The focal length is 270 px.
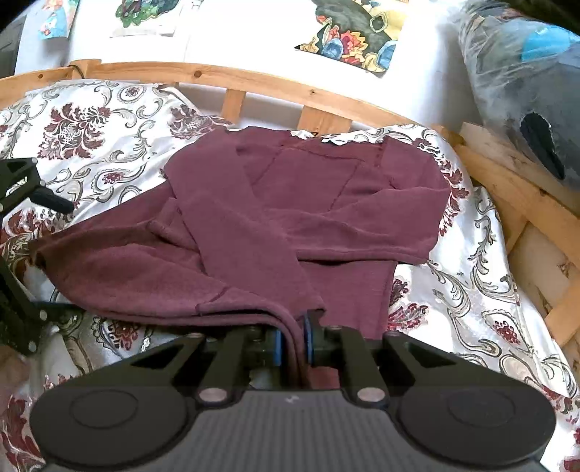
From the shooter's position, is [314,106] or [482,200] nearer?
[482,200]

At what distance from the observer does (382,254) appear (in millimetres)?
280

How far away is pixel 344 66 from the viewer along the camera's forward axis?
1.802 feet

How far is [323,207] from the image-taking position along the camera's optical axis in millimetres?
364

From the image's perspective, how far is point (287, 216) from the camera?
32.9 cm

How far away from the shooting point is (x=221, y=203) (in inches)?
12.09

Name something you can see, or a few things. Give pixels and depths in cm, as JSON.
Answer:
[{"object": "curved wooden bed rail", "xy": [253, 80], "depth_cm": 52.9}, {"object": "sweater", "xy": [253, 236], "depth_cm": 27.2}]

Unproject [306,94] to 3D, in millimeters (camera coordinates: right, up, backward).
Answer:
(28, 361, -539)

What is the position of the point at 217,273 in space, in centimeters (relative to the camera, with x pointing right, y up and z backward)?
(-7.1, -1.8, -24.2)

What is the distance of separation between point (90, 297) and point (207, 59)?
0.674m

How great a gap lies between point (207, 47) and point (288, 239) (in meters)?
0.619

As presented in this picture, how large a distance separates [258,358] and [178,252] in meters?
0.203

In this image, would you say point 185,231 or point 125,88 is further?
point 125,88

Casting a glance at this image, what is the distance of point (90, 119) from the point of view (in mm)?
391

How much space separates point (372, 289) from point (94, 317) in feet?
0.805

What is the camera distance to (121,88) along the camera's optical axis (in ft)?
1.497

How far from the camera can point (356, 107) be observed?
54.4 centimetres

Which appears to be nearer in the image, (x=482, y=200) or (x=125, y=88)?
(x=482, y=200)
